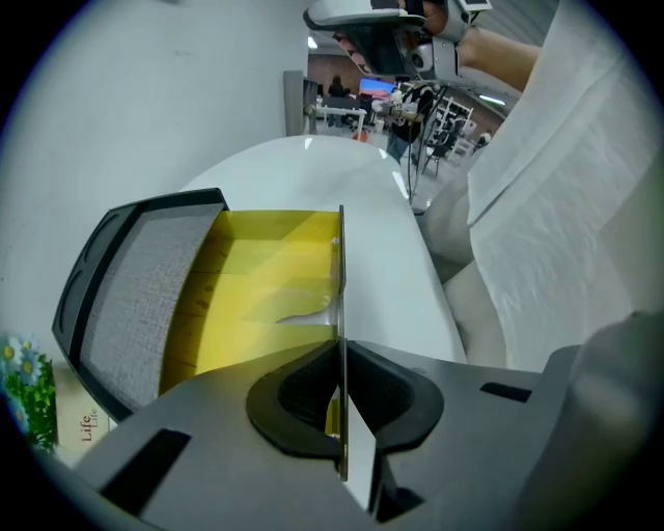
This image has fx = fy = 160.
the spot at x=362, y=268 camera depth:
0.190 m
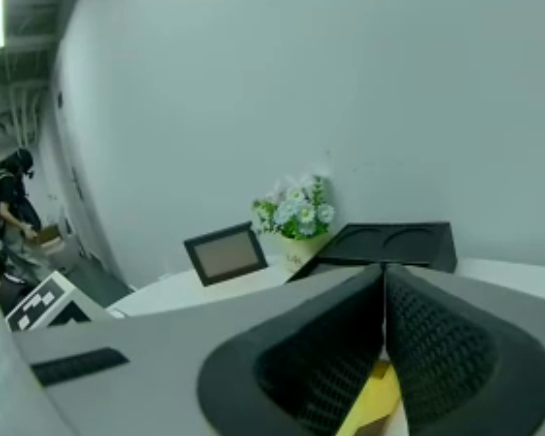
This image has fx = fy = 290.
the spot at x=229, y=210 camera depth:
0.921 m
